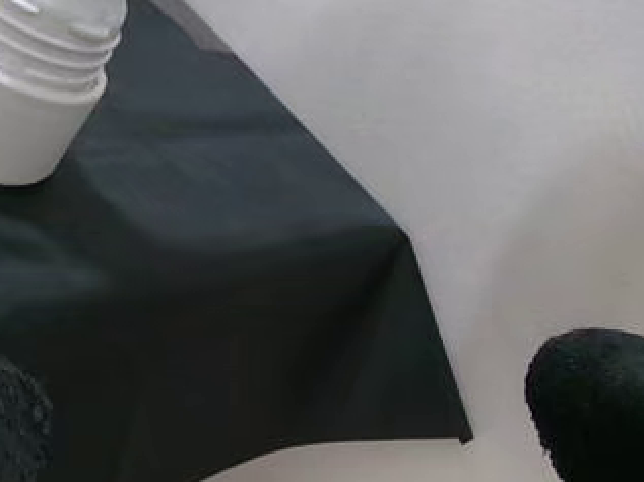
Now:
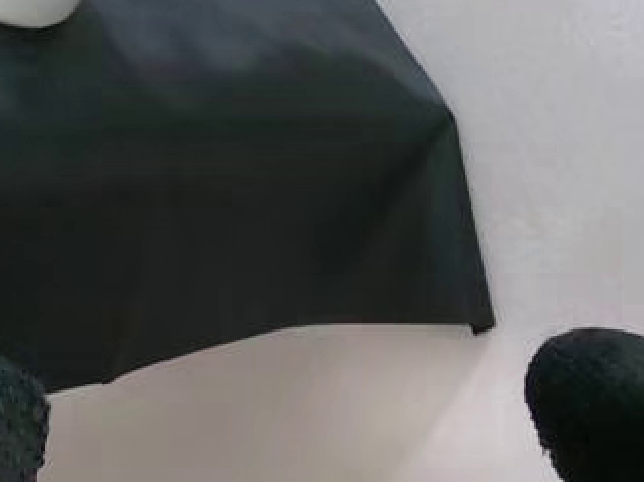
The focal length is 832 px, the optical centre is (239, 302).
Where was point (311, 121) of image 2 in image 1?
[280, 252]
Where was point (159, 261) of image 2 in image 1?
[152, 404]
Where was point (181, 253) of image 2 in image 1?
[173, 393]
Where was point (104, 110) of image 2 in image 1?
[94, 263]
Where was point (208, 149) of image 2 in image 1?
[190, 289]
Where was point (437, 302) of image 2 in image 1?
[417, 411]
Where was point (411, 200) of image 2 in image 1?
[378, 316]
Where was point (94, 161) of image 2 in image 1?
[87, 313]
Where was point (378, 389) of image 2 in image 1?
out of view
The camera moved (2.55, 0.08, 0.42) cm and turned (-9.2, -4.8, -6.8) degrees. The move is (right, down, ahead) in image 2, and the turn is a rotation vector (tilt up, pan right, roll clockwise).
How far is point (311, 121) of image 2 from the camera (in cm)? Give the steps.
Match in image 1: (280, 252)
Lens distortion: small
Corrected for the turn = (280, 252) rotated by (9.2, 4.8, 6.8) degrees = (366, 124)
Disparity in x = 366 - 311 = 55 px
Pixels from centre = 366 - 239 = 127 px
Depth = (focal length * move right - pixels from centre * move ahead) / disparity = (832 * 2.55 - 127 * 0.42) / 55 = (2121.6 - 53.34) / 55 = 2068.26 / 55 = 37.6 cm
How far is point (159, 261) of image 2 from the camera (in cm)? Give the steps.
Match in image 1: (152, 404)
Lens distortion: small
Corrected for the turn = (152, 404) rotated by (9.2, 4.8, 6.8) degrees = (219, 263)
Disparity in x = 219 - 159 = 60 px
Pixels from centre = 219 - 239 = -20 px
Depth = (focal length * move right - pixels from centre * move ahead) / disparity = (832 * 2.55 - (-20) * 0.42) / 60 = (2121.6 - (-8.4)) / 60 = 2130 / 60 = 35.5 cm
